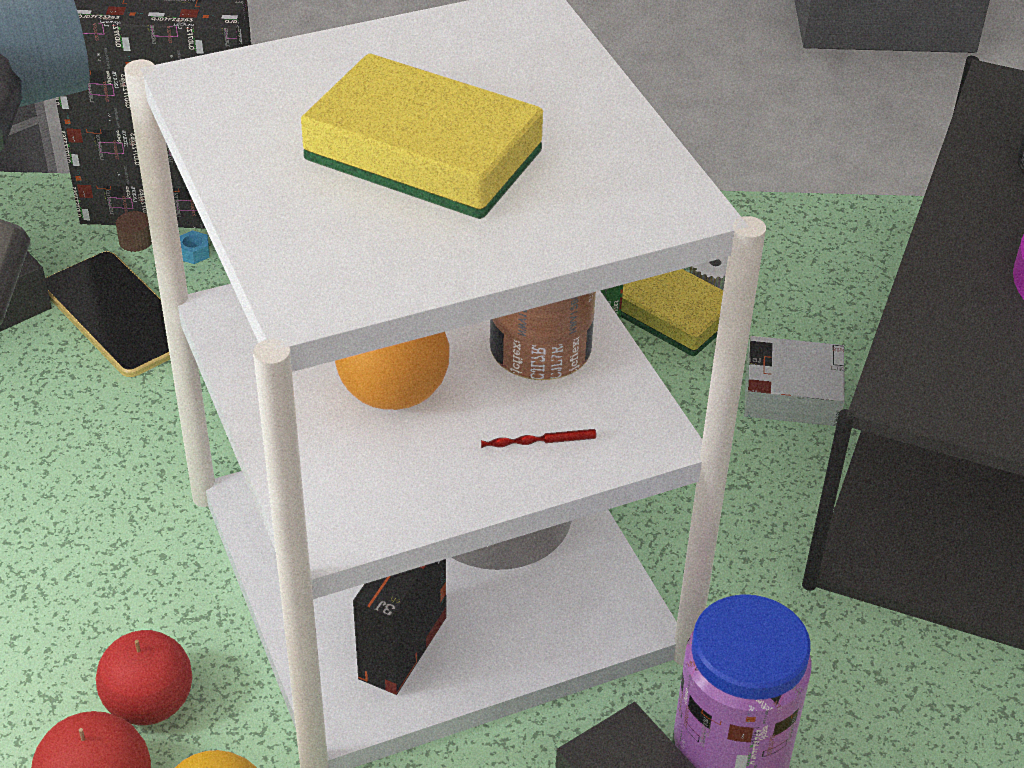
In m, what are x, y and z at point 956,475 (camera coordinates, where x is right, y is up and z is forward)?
(0.336, -0.069, 1.311)

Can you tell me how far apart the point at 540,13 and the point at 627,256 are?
238mm

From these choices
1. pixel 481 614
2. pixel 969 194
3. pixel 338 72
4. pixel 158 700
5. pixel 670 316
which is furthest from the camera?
pixel 670 316

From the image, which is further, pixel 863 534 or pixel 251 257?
pixel 863 534

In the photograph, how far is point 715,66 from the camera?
2.87 meters

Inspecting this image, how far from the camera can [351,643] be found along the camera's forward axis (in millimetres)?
1177

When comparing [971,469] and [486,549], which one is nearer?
[486,549]

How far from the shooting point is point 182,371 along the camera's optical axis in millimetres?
1190

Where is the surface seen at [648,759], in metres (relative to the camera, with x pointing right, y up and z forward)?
(0.084, -0.230, 1.064)

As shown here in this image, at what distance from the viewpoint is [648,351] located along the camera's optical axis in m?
1.42

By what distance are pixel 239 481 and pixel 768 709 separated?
1.506 feet

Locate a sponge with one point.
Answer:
[674,309]

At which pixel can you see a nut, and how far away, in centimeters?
[197, 245], 149.9 centimeters

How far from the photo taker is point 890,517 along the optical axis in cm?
127.9

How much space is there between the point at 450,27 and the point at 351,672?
0.43 metres

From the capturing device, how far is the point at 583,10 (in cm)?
298.0

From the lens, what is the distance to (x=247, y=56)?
1.04 m

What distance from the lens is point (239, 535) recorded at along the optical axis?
48.99 inches

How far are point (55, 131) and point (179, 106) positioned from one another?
5.869 ft
